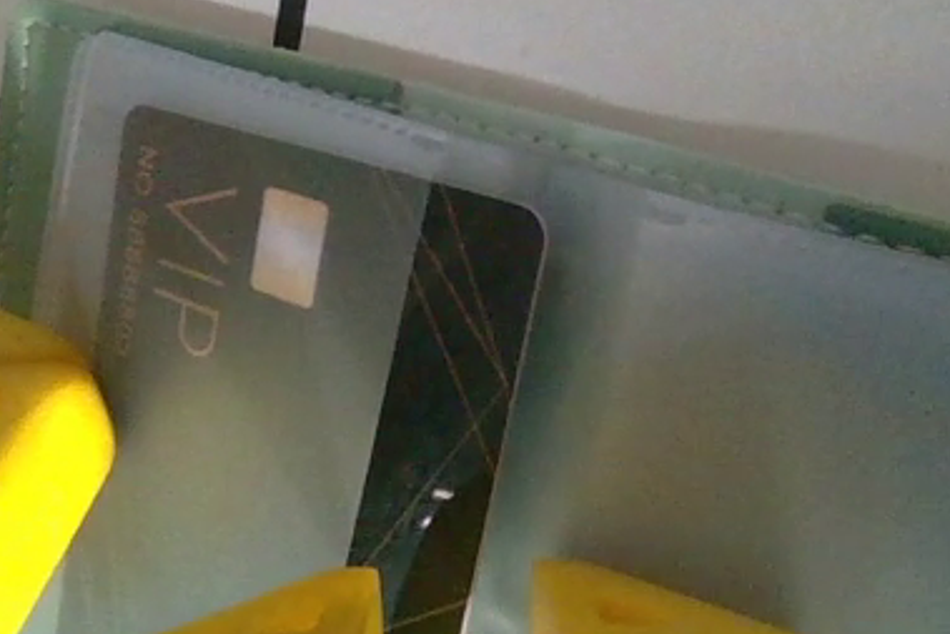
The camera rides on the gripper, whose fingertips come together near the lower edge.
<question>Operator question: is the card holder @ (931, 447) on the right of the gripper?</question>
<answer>yes</answer>
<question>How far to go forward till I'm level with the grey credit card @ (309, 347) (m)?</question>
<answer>Along the tool axis, the grey credit card @ (309, 347) sits beyond the tool tip by 0.017 meters.</answer>
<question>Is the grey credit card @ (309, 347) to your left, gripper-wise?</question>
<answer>yes</answer>
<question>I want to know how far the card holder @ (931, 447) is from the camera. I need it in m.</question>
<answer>The depth at the card holder @ (931, 447) is 0.071 meters.</answer>
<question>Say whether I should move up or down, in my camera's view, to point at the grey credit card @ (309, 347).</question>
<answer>In the camera picture, the vertical way to aim at the grey credit card @ (309, 347) is up.</answer>
